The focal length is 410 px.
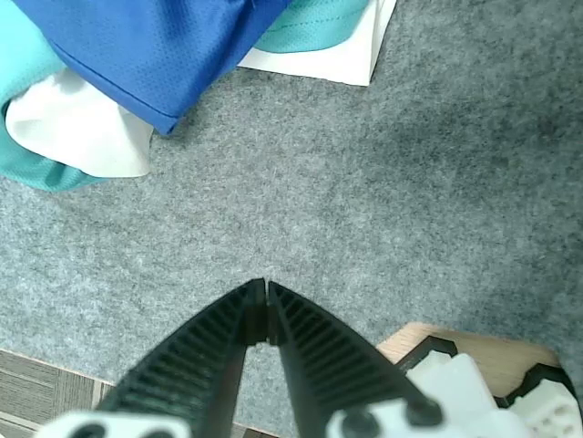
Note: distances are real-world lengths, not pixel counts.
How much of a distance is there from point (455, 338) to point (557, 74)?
0.437 feet

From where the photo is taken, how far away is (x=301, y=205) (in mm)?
211

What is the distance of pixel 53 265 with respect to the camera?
245mm

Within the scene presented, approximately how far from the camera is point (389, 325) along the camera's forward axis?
0.700 ft

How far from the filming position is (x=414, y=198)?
0.200 meters

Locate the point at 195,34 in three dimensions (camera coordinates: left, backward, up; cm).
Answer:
(3.1, -13.5, 6.0)

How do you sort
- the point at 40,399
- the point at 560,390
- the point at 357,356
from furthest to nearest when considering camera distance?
the point at 40,399, the point at 560,390, the point at 357,356

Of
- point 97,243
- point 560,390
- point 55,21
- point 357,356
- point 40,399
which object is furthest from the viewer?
point 40,399

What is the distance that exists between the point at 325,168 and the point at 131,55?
10.3cm

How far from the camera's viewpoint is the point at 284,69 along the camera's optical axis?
193 mm

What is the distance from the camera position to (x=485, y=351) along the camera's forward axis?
214 millimetres

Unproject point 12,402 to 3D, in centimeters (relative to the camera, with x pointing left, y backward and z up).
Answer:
(76.2, -112.4, -50.2)

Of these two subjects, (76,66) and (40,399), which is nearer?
(76,66)

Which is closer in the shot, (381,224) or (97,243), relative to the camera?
(381,224)

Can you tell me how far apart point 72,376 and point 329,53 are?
3.867ft

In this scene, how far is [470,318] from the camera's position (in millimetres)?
205

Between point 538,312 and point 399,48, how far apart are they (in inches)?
5.61

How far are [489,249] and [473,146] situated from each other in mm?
50

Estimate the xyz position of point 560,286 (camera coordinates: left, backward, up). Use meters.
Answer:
(-0.130, -0.197, -0.032)

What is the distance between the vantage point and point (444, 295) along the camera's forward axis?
205 mm

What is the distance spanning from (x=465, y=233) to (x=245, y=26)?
0.446ft

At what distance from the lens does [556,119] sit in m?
0.184
